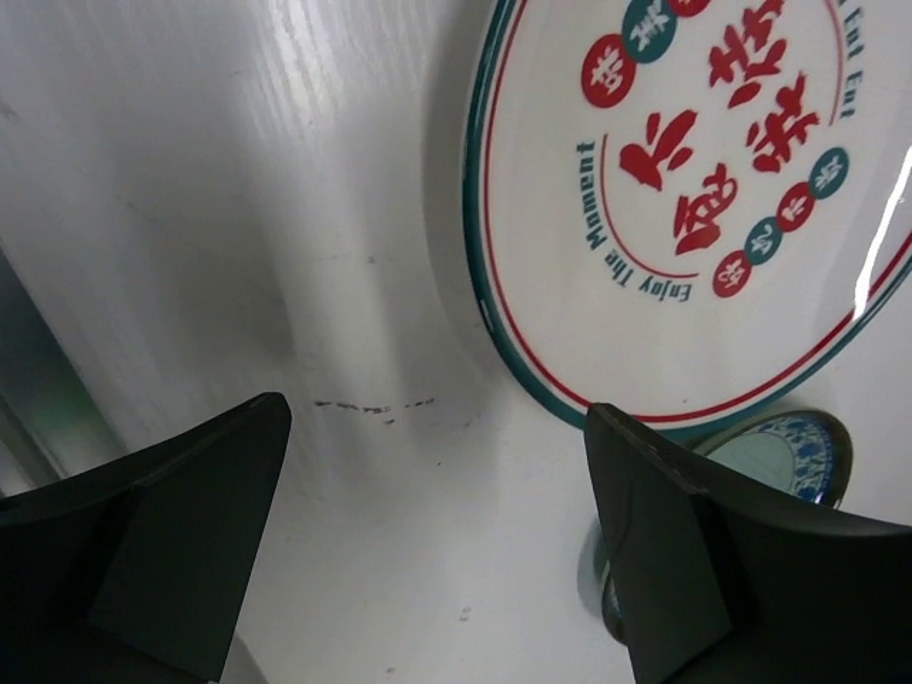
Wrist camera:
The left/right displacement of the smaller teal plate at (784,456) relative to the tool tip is 6.7 inches to the right.
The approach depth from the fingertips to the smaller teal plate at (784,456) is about 2.1 inches.
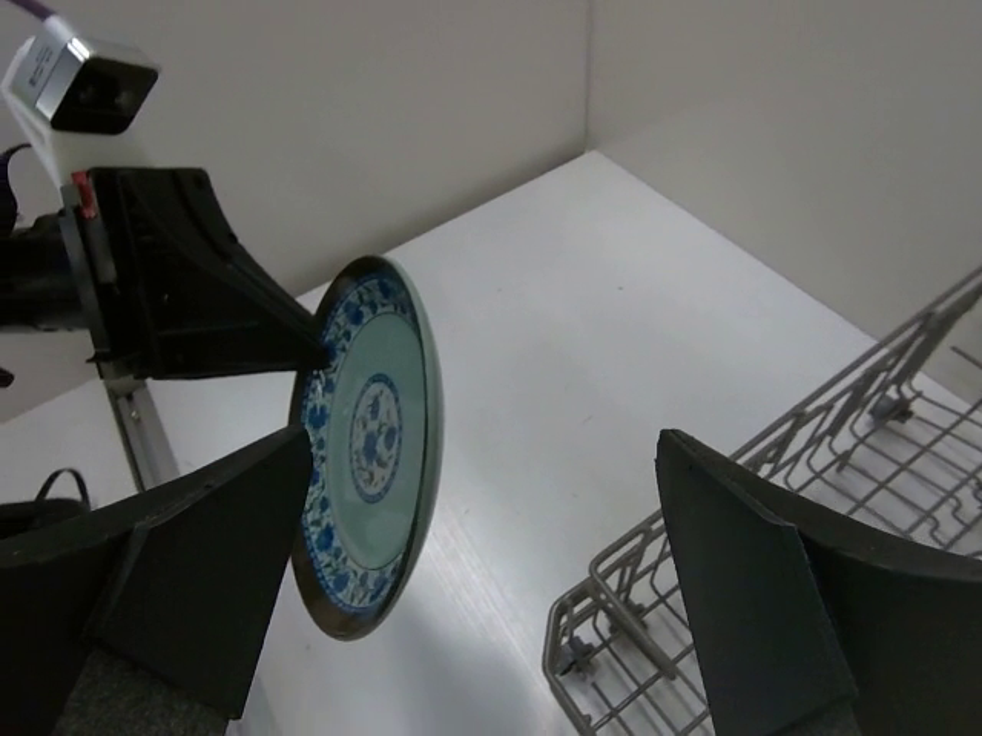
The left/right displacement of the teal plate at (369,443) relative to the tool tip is 2.1 inches to the left.
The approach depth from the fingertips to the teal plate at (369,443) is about 2.3 inches.
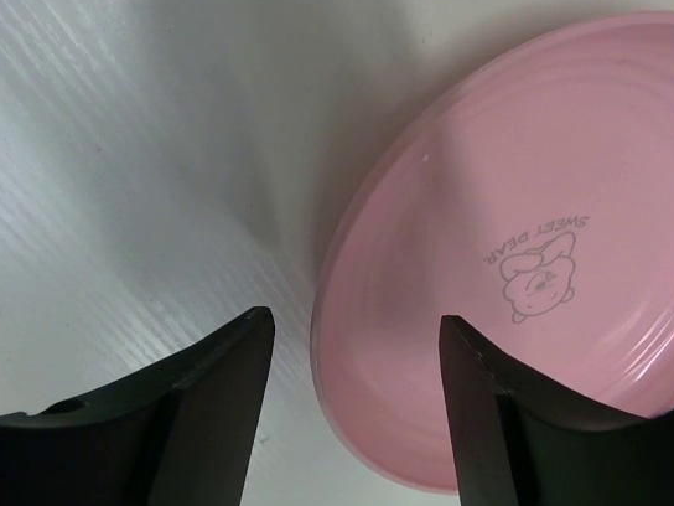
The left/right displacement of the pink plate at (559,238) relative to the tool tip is 3.1 inches to the right.
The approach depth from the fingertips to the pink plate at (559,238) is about 2.0 inches.
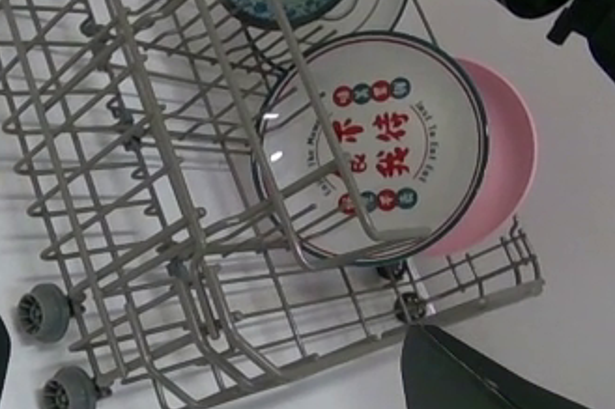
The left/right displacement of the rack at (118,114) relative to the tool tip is 3.2 inches to the left.
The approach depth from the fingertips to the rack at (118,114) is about 13.7 inches.
